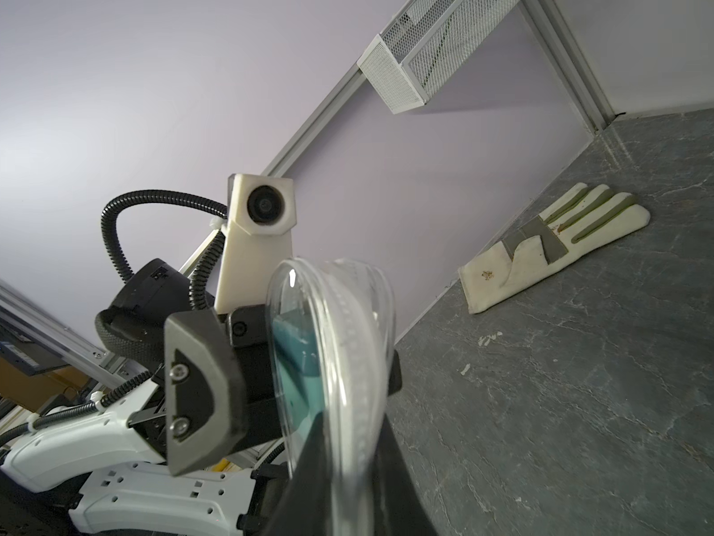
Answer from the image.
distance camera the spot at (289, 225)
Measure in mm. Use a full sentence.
The distance from the camera to the spot at (289, 225) is 161 millimeters.
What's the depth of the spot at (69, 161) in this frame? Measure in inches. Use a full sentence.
The z-distance from the camera to the spot at (69, 161) is 20 inches.
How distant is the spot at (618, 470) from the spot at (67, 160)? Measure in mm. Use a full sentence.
The direct distance between the spot at (67, 160) and the spot at (618, 470) works out to 841 millimeters.
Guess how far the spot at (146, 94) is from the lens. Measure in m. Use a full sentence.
The camera is separated from the spot at (146, 94) by 0.49 meters.
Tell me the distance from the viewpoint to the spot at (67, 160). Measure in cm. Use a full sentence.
The camera sees the spot at (67, 160) at a depth of 50 centimeters.
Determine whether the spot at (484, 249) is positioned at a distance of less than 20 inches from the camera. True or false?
False
